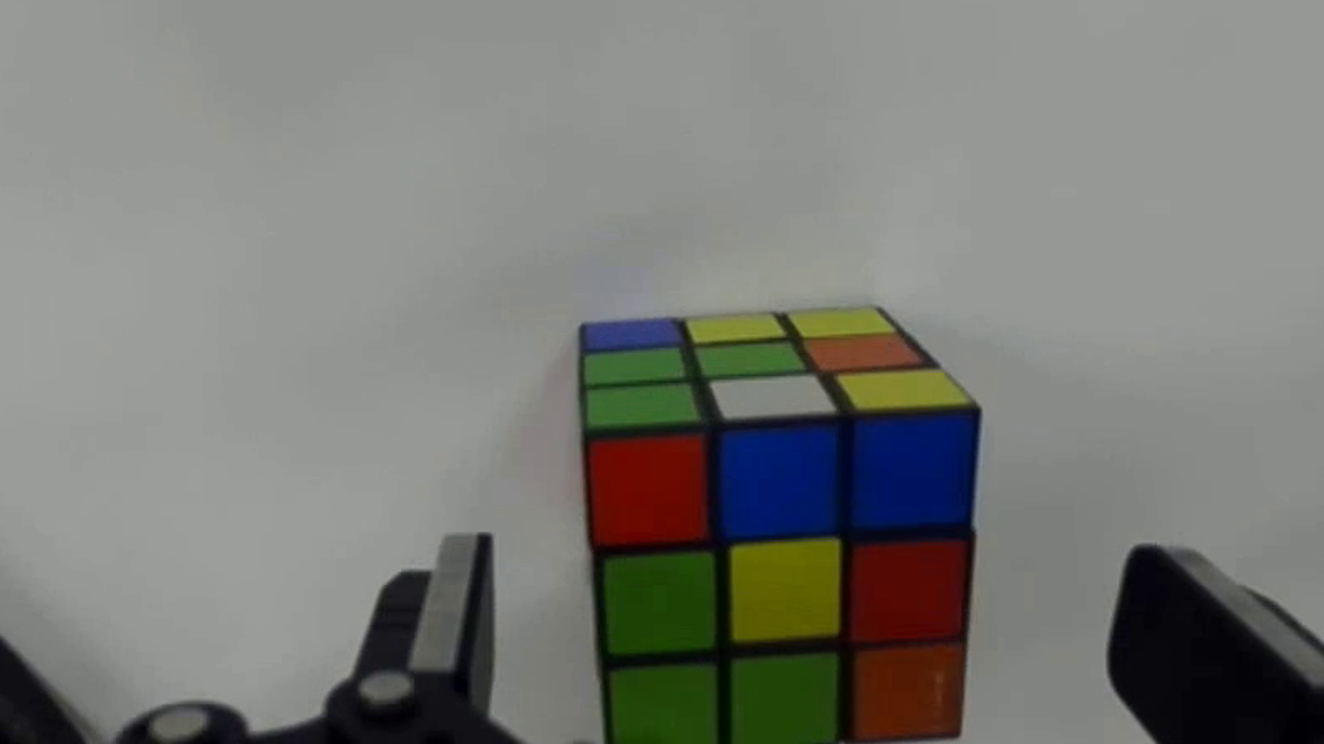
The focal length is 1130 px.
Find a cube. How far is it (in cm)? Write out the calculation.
Pixel: (776, 421)
Opposite edges: (590, 540), (972, 519)
Size in the image = sqrt((972 - 590)**2 + (540 - 519)**2) = 383 px
True size ~ 5.2 cm
Distance from the camera = focal length * true size / size in the image = 1130 * 5.2 / 383 = 15.3 cm
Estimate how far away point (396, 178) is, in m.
0.189
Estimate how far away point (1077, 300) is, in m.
0.198
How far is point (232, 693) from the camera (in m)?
0.227
